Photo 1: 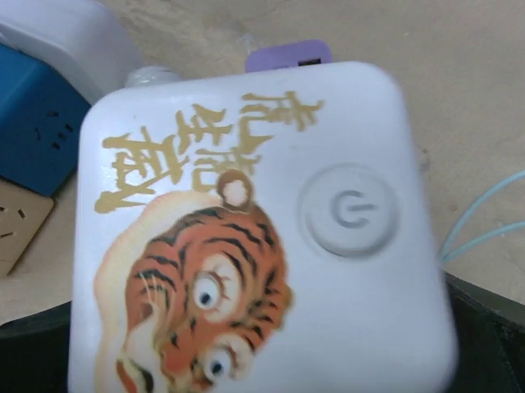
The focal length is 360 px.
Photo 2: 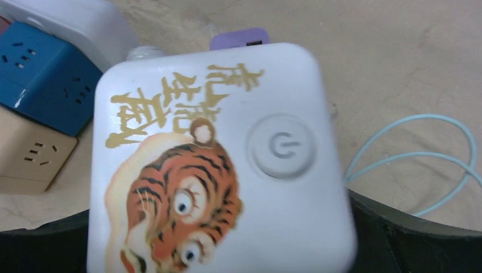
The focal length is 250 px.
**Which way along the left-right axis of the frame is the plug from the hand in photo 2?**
left

